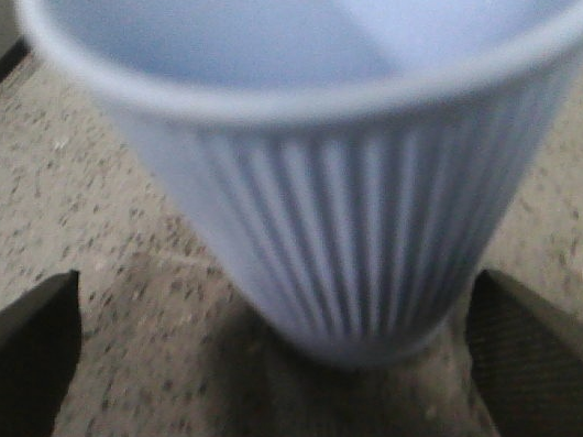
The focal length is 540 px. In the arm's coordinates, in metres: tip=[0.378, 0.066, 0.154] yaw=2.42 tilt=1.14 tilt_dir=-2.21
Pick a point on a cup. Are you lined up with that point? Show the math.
Cup: at (306, 22)
Spot straight below the gripper: (288, 318)
Offset right in the picture ≈ 0.013 m
Offset up in the picture ≈ 0.049 m
Picture right, in the arm's axes = (cos(yaw), sin(yaw)) = (cos(2.42), sin(2.42)) = (-0.751, 0.661)
Picture up, in the arm's axes = (-sin(yaw), cos(yaw)) = (-0.661, -0.751)
Move = offset right · picture right + offset up · picture up = 0.013 · (-0.751, 0.661) + 0.049 · (-0.661, -0.751) = (-0.042, -0.028) m
New position = tip + move = (0.378, 0.066) + (-0.042, -0.028) = (0.336, 0.038) m
Distance to move = √((-0.042)² + (-0.028)²) = 0.050 m
Lined up (within 0.02 m)? 0.050 ≥ 0.02, so no
